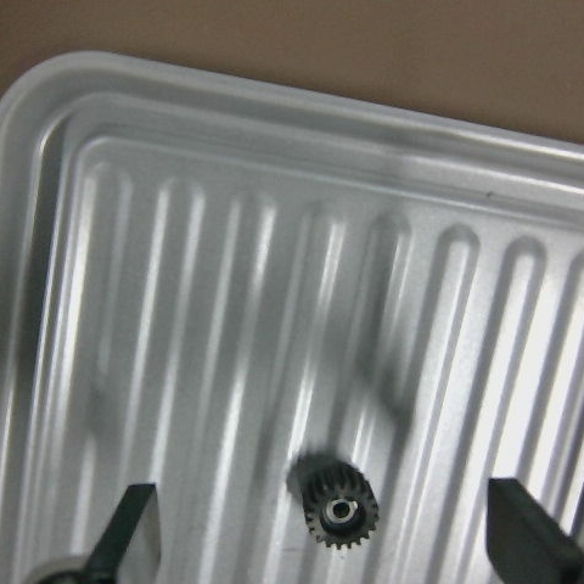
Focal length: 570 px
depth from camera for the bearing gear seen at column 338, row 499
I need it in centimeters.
About 16.5 centimeters from the camera.
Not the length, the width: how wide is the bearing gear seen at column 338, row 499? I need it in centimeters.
Looks like 2.1 centimeters.
